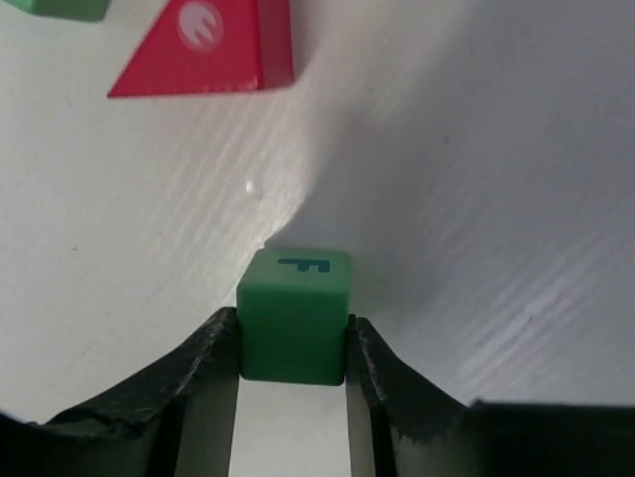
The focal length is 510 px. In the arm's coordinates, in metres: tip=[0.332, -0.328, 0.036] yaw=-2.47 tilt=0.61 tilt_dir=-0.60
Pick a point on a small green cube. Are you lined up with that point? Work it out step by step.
Small green cube: pixel (295, 315)
Going straight down, the gripper lands at: (293, 325)
Gap right in the image ≈ 0.004 m
Gap up in the image ≈ 0.008 m
Image right, in the arm's axes = (cos(yaw), sin(yaw)) = (cos(-2.47), sin(-2.47)) = (-0.783, -0.622)
Image up, in the arm's axes = (-sin(yaw), cos(yaw)) = (0.622, -0.783)
Move = gap right * image right + gap up * image up = 0.004 * (-0.783, -0.622) + 0.008 * (0.622, -0.783) = (0.002, -0.009) m
New position = tip + move = (0.332, -0.328) + (0.002, -0.009) = (0.334, -0.337) m
Distance to move = sqrt(0.002^2 + (-0.009)^2) = 0.009 m
Lined up (within 0.02 m)? 0.009 < 0.02, so yes
